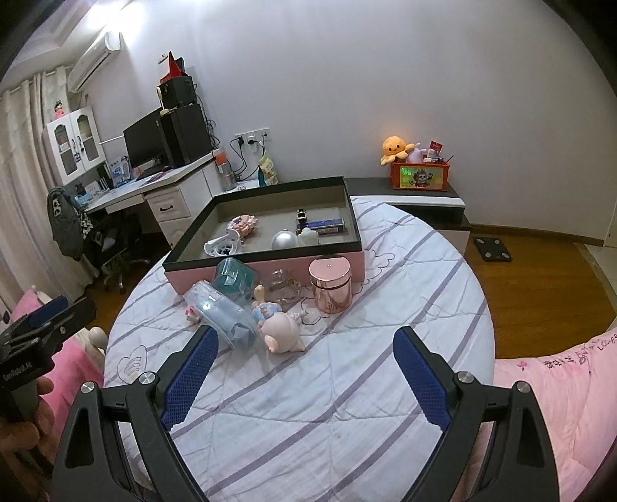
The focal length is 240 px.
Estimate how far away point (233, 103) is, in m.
1.22
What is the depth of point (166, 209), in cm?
119.2
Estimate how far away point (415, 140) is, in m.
1.17
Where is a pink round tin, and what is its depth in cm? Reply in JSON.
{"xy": [331, 272], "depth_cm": 24.6}
